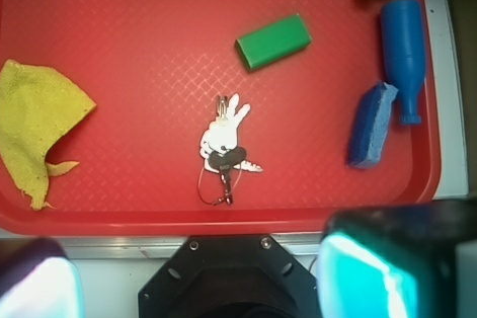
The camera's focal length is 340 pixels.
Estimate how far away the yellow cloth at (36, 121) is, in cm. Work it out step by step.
True size ≈ 11.6 cm
Edges: (17, 186), (53, 69)
Size in the image = √((53 − 17)² + (186 − 69)²) = 122 px
Distance from the camera = focal length × true size / size in the image = 340 × 11.6 / 122 = 32.3 cm
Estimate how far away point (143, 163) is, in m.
0.31
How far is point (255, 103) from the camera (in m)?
0.32
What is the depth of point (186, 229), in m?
0.29
